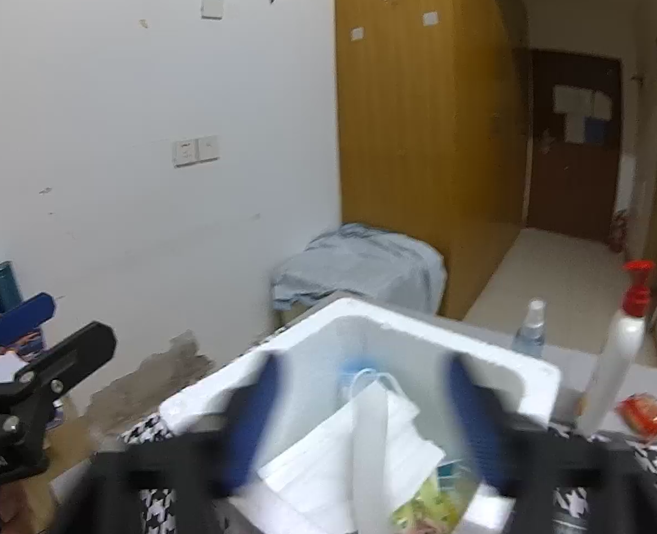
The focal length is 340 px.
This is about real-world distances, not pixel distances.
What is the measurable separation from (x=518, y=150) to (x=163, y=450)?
3151 millimetres

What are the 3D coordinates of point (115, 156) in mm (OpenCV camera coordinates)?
(-643, -324, 818)

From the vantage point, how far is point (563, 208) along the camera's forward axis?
2981 millimetres

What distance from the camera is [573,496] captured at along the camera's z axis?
0.198 meters

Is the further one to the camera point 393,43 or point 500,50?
point 500,50

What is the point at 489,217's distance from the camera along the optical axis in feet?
6.276

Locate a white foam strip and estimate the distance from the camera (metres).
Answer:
(370,473), 0.180 metres

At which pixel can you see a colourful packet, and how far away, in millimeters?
[428, 506], 180 millimeters

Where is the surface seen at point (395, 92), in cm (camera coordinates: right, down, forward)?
(27.2, -75.5, 129.8)

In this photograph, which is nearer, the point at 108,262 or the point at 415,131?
the point at 108,262

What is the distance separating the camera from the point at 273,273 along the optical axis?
144.1 cm

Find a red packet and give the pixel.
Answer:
[648, 410]

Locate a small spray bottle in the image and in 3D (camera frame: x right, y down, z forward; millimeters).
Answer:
(530,330), at (216, 69, 312)

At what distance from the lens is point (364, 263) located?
53.36 inches

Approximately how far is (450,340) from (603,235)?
3.837m

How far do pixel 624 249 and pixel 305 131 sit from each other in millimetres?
3263

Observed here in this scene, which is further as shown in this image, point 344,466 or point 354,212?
point 354,212

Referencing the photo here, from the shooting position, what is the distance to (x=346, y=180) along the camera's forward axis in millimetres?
1628

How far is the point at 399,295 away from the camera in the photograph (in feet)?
4.080

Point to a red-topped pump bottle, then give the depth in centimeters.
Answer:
(620, 352), 22.0 centimeters

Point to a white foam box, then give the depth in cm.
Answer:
(362, 314), 25.6 cm

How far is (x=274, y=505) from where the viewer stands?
4.47 inches

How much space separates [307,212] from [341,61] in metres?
0.754
